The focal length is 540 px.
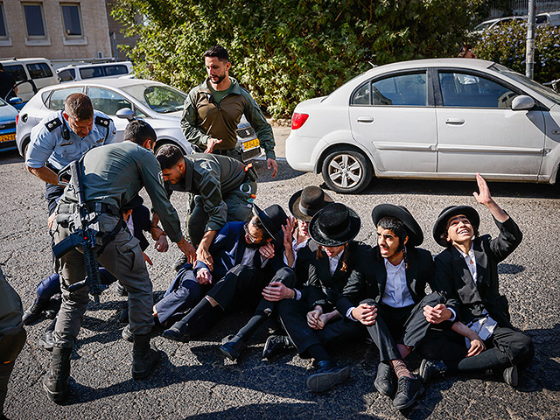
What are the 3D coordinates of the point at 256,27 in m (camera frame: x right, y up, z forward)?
(-0.50, 3.95, 11.71)

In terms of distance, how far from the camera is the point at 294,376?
3.65 meters

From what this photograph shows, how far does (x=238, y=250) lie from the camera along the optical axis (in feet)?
14.7

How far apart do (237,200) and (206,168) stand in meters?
0.61

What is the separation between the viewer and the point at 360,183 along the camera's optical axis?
7.49 m

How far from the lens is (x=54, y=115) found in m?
4.49

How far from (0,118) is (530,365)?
1118 cm

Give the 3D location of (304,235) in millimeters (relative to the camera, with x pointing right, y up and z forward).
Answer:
(199, -214, 4484)

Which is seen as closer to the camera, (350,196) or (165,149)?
(165,149)

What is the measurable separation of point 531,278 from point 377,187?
3.29m

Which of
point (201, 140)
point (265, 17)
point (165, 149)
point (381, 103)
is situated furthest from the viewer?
point (265, 17)

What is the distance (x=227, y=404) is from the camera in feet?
11.1

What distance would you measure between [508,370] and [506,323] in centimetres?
36

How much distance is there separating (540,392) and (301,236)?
6.74ft

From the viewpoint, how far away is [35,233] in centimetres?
661

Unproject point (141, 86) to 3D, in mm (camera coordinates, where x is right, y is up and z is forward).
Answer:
(-2484, 2218, 9695)

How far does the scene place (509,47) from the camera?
12.6m

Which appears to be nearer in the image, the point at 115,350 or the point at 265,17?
the point at 115,350

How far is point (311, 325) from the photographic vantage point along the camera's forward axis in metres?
3.83

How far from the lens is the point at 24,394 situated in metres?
3.57

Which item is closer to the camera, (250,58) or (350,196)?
(350,196)

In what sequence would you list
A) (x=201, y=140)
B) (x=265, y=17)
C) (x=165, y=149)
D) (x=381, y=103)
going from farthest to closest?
1. (x=265, y=17)
2. (x=381, y=103)
3. (x=201, y=140)
4. (x=165, y=149)

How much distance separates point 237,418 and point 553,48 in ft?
38.9
